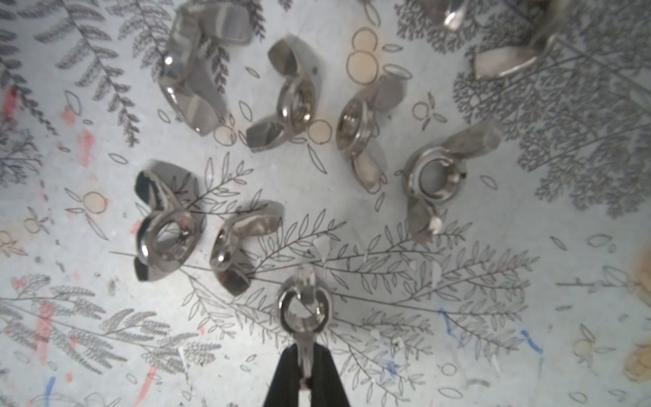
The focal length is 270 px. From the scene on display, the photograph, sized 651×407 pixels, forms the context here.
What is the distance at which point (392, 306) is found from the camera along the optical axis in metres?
0.109

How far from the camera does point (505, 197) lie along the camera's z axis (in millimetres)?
103

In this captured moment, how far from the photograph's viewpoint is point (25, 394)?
10.6cm

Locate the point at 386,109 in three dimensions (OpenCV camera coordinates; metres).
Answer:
(0.020, -0.029, 0.091)

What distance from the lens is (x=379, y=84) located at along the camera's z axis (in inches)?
3.43

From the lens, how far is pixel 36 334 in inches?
3.99

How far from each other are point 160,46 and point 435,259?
121mm

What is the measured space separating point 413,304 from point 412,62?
8.4 cm

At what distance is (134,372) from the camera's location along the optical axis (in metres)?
0.107

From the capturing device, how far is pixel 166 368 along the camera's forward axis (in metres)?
0.108

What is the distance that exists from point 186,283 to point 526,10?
0.149 meters

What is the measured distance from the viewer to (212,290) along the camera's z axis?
0.103 m

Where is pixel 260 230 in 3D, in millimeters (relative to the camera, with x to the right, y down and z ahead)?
(-24, 9, 95)

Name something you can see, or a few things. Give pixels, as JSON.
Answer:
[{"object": "silver wing nut", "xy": [303, 305]}]

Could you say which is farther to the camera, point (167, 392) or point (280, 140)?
point (167, 392)

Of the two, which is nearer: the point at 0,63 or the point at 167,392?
the point at 0,63

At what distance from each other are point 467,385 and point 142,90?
168 mm
